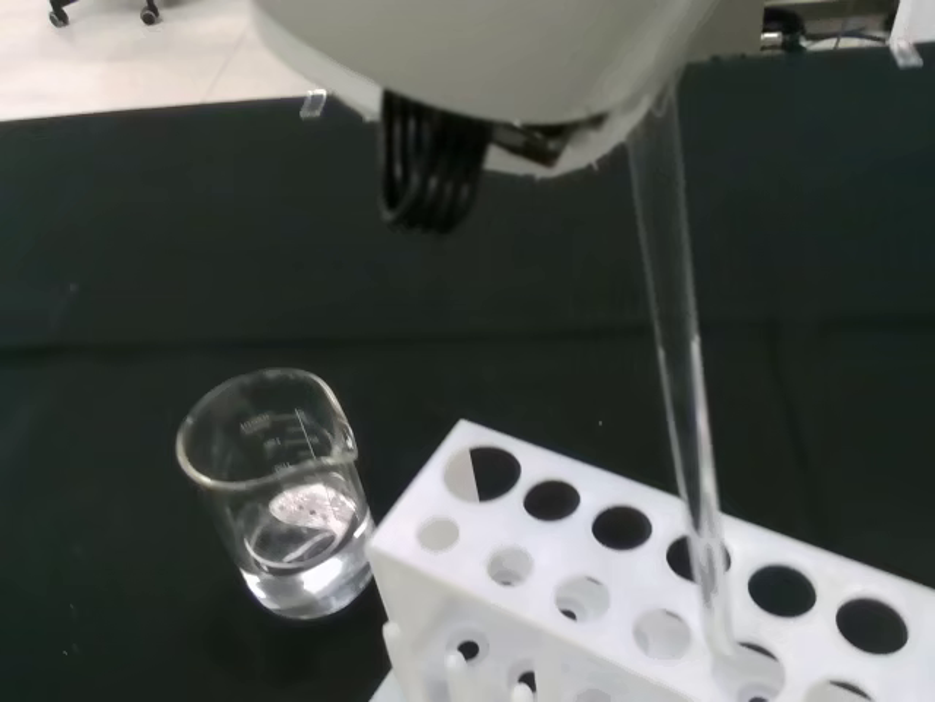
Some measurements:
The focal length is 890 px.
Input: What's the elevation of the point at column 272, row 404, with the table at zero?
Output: 8 cm.
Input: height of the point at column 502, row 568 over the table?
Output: 8 cm.
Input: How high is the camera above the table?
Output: 36 cm.
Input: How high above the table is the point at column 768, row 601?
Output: 8 cm.
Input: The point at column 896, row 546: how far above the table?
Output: 0 cm.
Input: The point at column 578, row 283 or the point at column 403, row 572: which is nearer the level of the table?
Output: The point at column 578, row 283.
